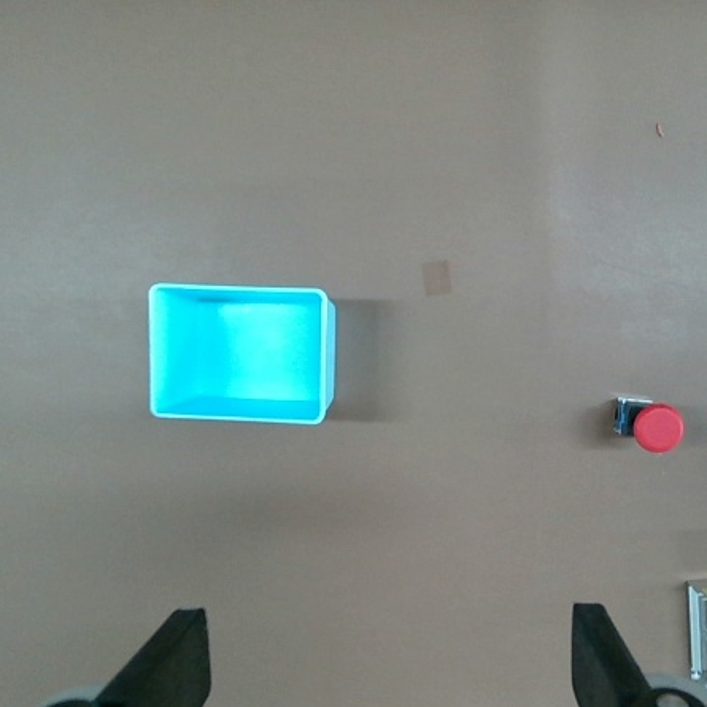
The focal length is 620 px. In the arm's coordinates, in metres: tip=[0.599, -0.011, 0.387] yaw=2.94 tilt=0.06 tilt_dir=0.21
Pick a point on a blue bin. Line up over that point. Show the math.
Blue bin: at (239, 353)
Where the gripper would land: (445, 408)
Error right in the picture: about -0.185 m
Error up in the picture: about 0.053 m
Picture right, in the arm's axes = (cos(yaw), sin(yaw)) = (cos(2.94), sin(2.94)) = (-0.980, 0.200)
Picture up, in the arm's axes = (-sin(yaw), cos(yaw)) = (-0.200, -0.980)
Move = error right * picture right + error up * picture up = -0.185 * (-0.980, 0.200) + 0.053 * (-0.200, -0.980) = (0.171, -0.089) m
Target = tip + move = (0.599, -0.011) + (0.171, -0.089) = (0.770, -0.100) m
Length of the move = sqrt(0.171^2 + (-0.089)^2) = 0.193 m
Lined up to begin with (within 0.02 m)? 0.193 >= 0.02, so no
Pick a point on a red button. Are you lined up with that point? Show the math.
Red button: at (658, 429)
Where the gripper would land: (445, 408)
Error right in the picture: about 0.168 m
Error up in the picture: about -0.009 m
Picture right, in the arm's axes = (cos(yaw), sin(yaw)) = (cos(2.94), sin(2.94)) = (-0.980, 0.200)
Picture up, in the arm's axes = (-sin(yaw), cos(yaw)) = (-0.200, -0.980)
Move = error right * picture right + error up * picture up = 0.168 * (-0.980, 0.200) + (-0.009) * (-0.200, -0.980) = (-0.163, 0.042) m
Target = tip + move = (0.599, -0.011) + (-0.163, 0.042) = (0.436, 0.031) m
Length of the move = sqrt((-0.163)^2 + 0.042^2) = 0.168 m
Lined up (within 0.02 m)? 0.168 >= 0.02, so no
